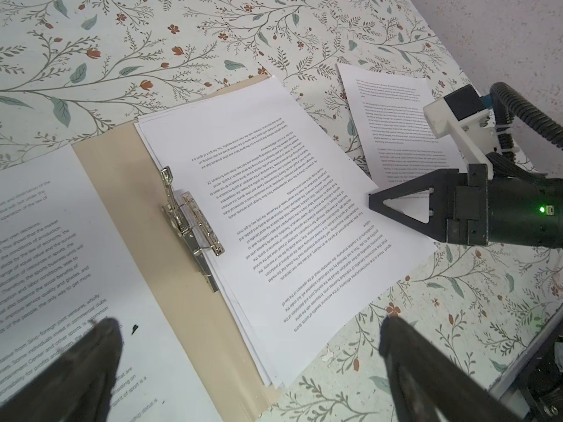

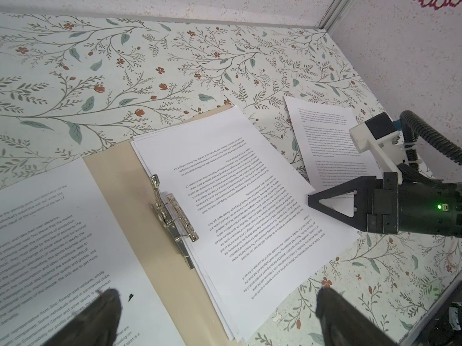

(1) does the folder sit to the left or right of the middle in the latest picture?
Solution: Left.
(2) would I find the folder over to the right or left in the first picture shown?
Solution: Left.
